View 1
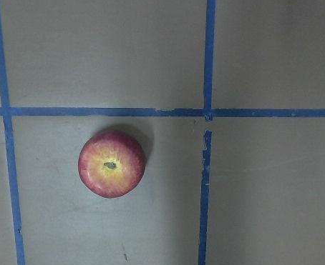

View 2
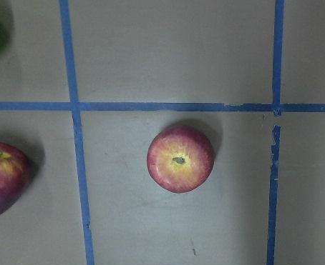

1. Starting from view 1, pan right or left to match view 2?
Left
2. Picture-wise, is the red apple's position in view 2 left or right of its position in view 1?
Right
